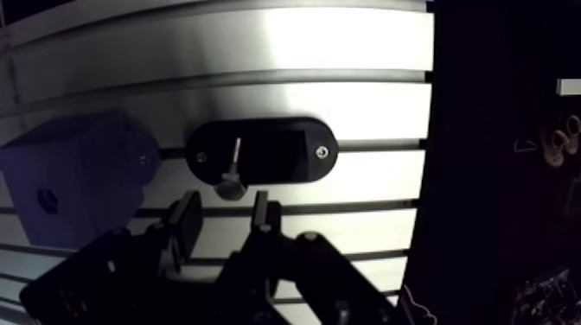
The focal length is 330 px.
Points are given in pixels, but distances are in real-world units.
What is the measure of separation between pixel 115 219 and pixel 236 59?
13.1cm

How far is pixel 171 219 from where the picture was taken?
0.140 m

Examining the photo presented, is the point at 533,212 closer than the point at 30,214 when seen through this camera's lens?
No

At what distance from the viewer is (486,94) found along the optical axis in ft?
3.870

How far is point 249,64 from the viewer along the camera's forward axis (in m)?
0.205

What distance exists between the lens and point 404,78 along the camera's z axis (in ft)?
0.709

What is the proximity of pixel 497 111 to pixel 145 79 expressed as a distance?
1.432 meters

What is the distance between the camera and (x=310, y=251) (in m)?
0.119

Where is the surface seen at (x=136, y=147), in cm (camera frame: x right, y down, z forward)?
(-10.7, -1.7, 21.9)

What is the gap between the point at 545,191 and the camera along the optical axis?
1368 mm

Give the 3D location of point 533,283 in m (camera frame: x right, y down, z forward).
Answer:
(1.519, 0.689, 1.543)

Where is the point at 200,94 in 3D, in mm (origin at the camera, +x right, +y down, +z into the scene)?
(-58, -52, 213)

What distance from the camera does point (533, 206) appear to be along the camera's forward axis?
139.7 cm

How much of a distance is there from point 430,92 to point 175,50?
0.577 ft

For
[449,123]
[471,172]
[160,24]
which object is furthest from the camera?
[471,172]

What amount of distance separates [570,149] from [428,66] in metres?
1.566

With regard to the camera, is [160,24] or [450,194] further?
[450,194]

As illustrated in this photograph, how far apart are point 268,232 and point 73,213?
0.423ft

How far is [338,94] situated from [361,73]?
0.023m

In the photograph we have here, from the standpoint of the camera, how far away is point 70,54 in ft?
0.641

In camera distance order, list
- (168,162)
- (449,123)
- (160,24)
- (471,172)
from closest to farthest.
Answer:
1. (160,24)
2. (168,162)
3. (449,123)
4. (471,172)

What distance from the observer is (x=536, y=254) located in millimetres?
1532

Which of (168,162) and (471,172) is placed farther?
(471,172)
